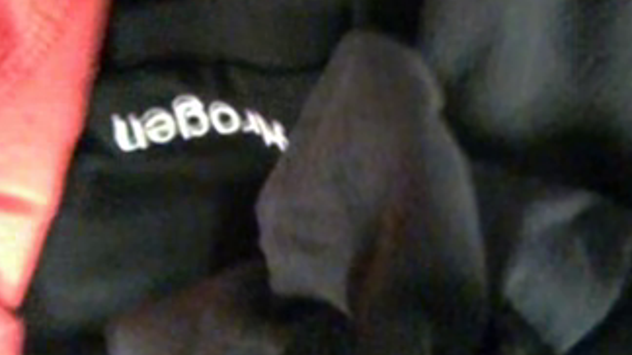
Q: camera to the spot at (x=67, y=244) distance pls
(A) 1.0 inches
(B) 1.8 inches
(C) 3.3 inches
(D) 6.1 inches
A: D
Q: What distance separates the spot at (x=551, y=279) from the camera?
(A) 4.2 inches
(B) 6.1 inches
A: A
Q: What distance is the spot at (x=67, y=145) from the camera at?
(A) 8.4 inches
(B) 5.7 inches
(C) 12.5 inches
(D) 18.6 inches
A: B
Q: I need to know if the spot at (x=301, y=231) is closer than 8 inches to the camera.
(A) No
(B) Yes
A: B
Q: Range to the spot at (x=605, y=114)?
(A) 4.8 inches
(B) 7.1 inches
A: A
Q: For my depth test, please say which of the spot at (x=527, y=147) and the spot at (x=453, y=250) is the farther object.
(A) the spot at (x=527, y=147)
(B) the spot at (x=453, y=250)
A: A
